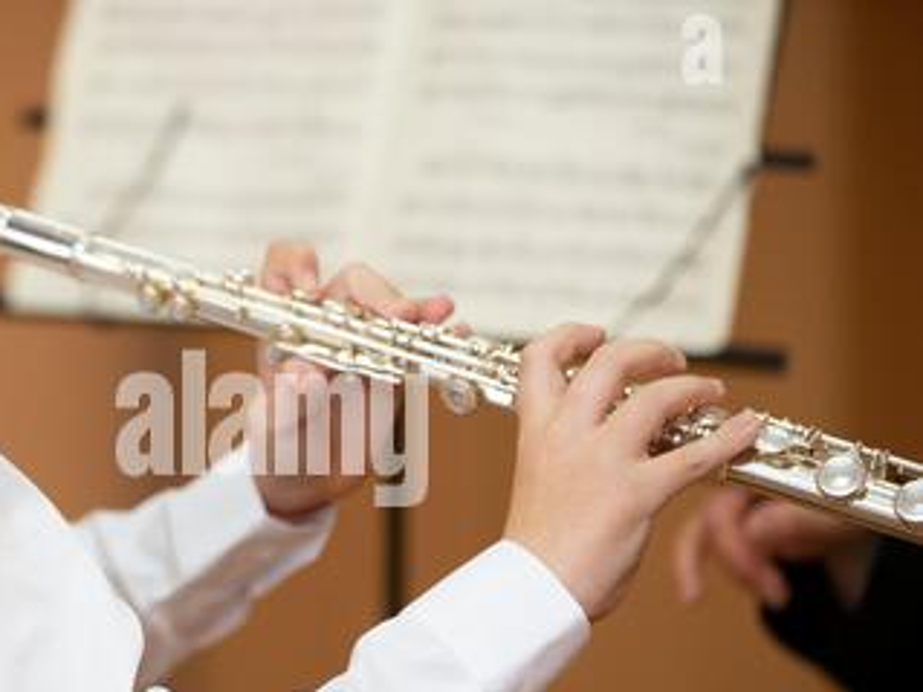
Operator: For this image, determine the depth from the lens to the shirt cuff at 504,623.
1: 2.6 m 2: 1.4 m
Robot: 2
